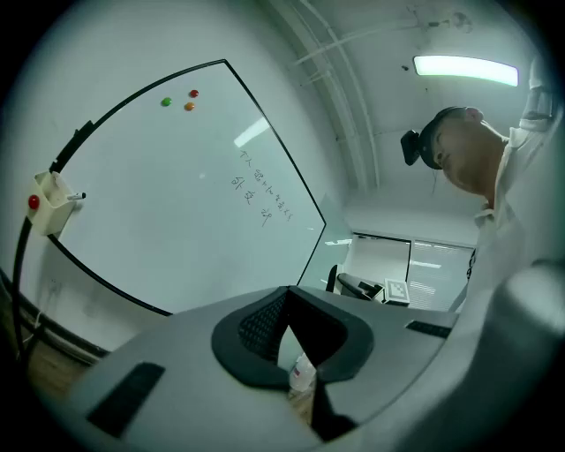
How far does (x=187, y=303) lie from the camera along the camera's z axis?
37.2 centimetres

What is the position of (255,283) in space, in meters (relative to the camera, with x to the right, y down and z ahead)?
(-0.131, 0.287, 0.591)

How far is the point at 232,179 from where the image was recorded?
1.553 ft

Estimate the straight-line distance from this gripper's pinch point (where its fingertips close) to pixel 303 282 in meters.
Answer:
0.981

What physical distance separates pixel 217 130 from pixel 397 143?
97.22 inches

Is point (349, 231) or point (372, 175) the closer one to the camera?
point (349, 231)

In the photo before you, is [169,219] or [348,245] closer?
[169,219]

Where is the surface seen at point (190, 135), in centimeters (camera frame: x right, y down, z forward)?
(-30.6, -28.9, 33.9)

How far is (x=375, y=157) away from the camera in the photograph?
181.1cm

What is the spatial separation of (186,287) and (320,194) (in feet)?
5.481

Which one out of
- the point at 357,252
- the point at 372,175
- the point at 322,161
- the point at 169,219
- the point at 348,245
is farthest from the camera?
the point at 357,252

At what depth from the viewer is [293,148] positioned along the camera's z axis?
4.071ft

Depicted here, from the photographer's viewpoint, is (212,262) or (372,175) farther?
(372,175)

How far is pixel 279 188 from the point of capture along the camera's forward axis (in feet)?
2.148

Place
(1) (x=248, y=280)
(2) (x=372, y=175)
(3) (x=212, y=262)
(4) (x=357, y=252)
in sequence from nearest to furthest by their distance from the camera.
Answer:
1. (3) (x=212, y=262)
2. (1) (x=248, y=280)
3. (2) (x=372, y=175)
4. (4) (x=357, y=252)

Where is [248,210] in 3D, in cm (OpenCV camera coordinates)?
(-14.4, -5.2, 53.9)

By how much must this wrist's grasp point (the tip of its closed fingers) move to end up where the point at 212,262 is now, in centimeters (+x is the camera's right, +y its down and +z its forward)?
(-26.4, 9.0, 32.9)

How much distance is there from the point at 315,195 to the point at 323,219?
0.660 metres

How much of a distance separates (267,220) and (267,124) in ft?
1.543

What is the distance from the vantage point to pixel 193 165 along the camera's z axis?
14.43 inches

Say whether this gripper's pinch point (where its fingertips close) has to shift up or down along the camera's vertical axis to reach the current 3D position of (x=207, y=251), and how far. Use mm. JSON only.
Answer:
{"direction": "down", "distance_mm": 45}

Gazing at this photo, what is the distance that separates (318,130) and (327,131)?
0.295 metres

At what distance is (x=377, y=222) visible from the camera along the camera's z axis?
1929 mm

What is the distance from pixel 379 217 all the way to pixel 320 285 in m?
1.601

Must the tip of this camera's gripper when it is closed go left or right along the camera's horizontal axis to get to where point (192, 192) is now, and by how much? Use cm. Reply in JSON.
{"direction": "left", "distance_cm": 30.1}

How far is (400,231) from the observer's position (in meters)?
1.677

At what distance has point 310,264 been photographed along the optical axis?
1124 mm
